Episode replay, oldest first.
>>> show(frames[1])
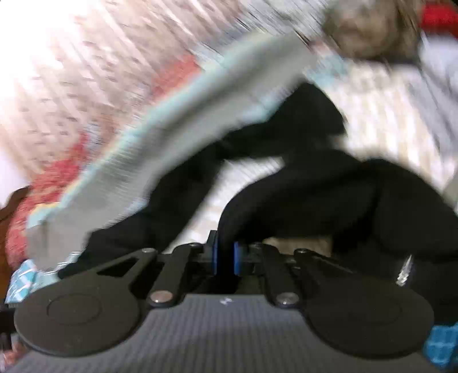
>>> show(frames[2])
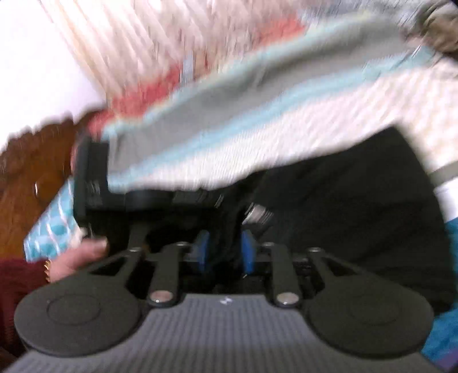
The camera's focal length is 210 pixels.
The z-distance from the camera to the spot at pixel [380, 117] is 25.8 centimeters.
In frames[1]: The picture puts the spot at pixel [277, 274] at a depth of 6.8 centimeters.
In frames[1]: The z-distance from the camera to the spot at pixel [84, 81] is 102.0 centimeters.
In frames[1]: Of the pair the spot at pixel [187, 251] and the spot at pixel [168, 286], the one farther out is the spot at pixel [187, 251].
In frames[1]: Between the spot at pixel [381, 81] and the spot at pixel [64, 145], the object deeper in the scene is the spot at pixel [64, 145].
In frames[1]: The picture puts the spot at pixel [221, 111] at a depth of 53.2 centimeters.
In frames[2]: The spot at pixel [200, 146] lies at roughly 58.9 centimeters from the camera.
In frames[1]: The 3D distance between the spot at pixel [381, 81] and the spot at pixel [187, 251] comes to 37.0 centimeters.
